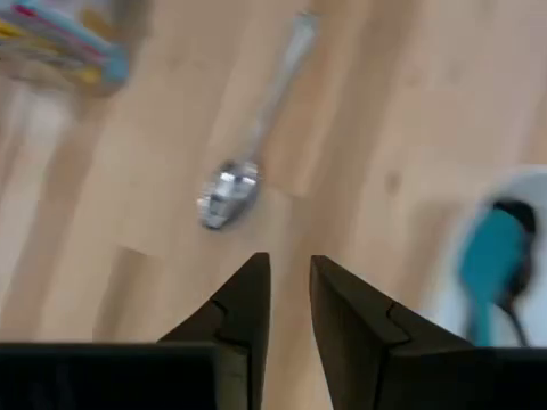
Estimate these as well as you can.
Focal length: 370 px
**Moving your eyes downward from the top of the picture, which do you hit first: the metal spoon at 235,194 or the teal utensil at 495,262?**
the metal spoon

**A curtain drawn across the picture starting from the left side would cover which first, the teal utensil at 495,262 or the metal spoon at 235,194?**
the metal spoon

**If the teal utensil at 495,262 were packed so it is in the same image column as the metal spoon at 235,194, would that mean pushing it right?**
no

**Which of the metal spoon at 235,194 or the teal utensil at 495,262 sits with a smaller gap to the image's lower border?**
the teal utensil

